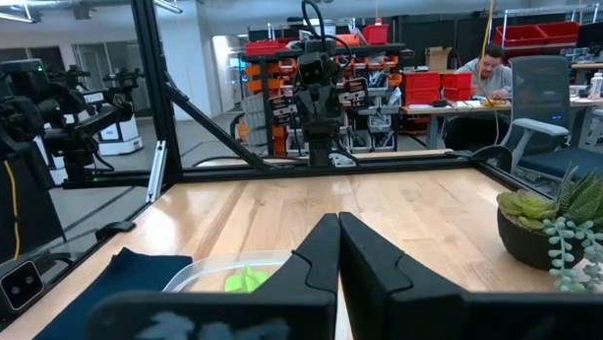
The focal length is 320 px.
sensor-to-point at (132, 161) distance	364.0 centimetres
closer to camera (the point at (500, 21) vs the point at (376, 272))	the point at (376, 272)
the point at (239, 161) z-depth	84.0 centimetres
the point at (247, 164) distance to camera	79.7 centimetres
